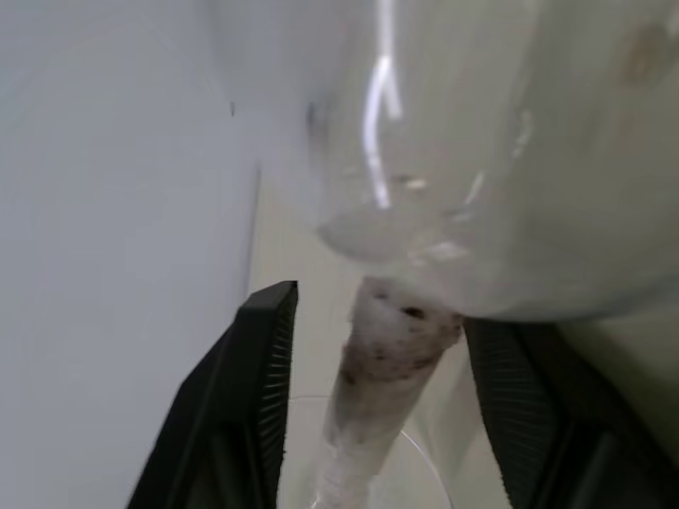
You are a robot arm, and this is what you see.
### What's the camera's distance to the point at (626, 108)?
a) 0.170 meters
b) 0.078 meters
b

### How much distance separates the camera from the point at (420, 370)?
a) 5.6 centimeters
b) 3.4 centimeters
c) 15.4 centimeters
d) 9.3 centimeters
d

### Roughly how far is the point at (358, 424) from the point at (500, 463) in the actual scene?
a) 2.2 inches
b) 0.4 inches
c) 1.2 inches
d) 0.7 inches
c

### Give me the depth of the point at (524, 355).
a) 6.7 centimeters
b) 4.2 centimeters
a

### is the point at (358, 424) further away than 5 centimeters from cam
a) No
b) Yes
b

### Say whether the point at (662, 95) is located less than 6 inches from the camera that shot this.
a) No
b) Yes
b

